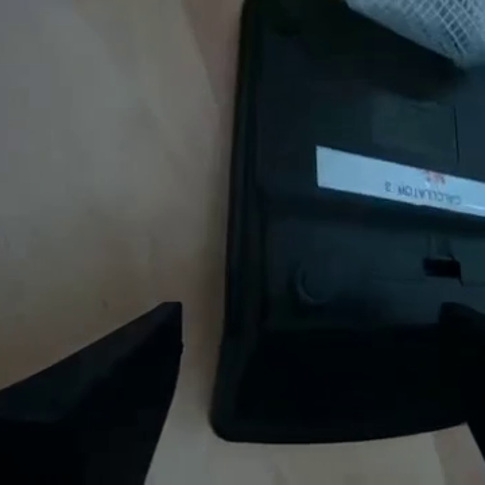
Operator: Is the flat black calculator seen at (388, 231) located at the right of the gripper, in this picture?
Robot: yes
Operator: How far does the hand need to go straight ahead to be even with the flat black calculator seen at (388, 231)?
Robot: approximately 1.8 cm
